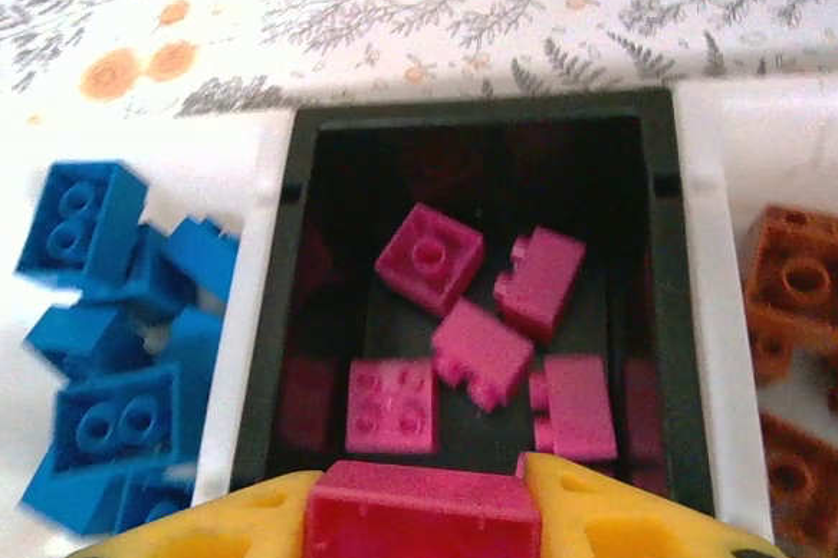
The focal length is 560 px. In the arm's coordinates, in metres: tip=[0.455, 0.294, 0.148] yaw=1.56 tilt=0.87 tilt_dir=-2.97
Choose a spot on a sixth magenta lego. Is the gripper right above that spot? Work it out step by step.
Sixth magenta lego: pixel (417, 541)
Going straight down, the gripper lands at: (413, 494)
Offset right in the picture: about 0.003 m
Offset up in the picture: about -0.007 m
Picture right, in the arm's axes = (cos(yaw), sin(yaw)) = (cos(1.56), sin(1.56)) = (0.011, 1.000)
Picture up, in the arm's axes = (-sin(yaw), cos(yaw)) = (-1.000, 0.011)
Move = offset right * picture right + offset up * picture up = 0.003 * (0.011, 1.000) + (-0.007) * (-1.000, 0.011) = (0.007, 0.003) m
New position = tip + move = (0.455, 0.294) + (0.007, 0.003) = (0.462, 0.297) m
Length of the move = sqrt(0.007^2 + 0.003^2) = 0.008 m
Lined up (within 0.02 m)? 0.008 < 0.02, so yes
